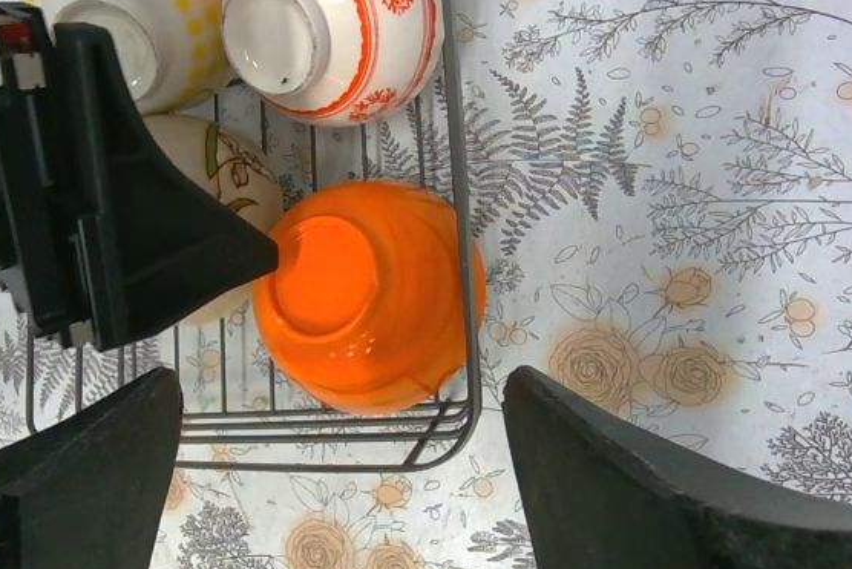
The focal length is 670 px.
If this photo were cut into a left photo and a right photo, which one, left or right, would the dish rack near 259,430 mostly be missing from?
Right.
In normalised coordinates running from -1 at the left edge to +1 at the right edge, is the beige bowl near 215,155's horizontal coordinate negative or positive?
Negative.
